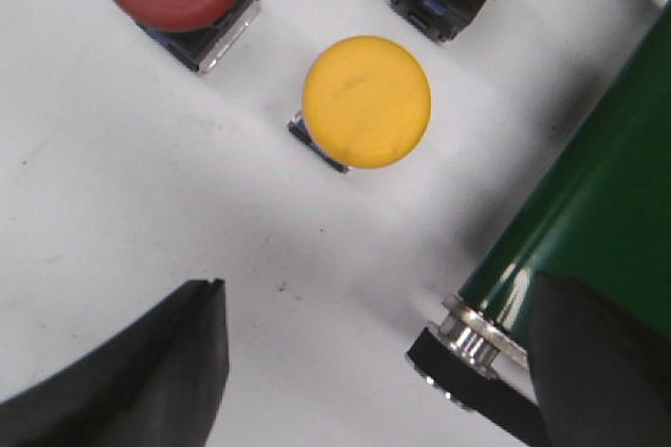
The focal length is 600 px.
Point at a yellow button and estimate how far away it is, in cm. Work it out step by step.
Position in the image: (366, 95)
Edge pixels: (367, 36), (367, 167)
Apparent size = 167 − 36 = 131 px
True size ≈ 3.8 cm
Depth = focal length × true size ÷ apparent size = 600 × 3.8 ÷ 131 = 17.4 cm
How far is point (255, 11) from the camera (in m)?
0.227
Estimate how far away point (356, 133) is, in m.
0.171
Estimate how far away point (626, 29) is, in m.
0.264
